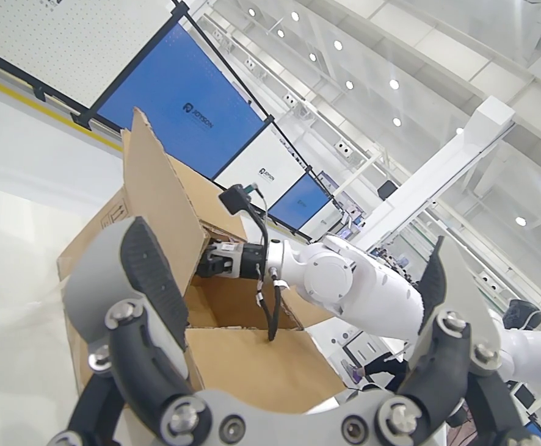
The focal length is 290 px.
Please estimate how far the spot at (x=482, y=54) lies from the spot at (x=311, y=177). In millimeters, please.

6514 mm

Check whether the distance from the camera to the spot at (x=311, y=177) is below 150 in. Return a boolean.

false

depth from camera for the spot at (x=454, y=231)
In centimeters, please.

873.1 cm

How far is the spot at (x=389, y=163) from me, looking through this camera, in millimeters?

9209 mm

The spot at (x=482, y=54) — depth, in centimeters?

709.7 cm

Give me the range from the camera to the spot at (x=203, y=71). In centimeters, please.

256.9 cm

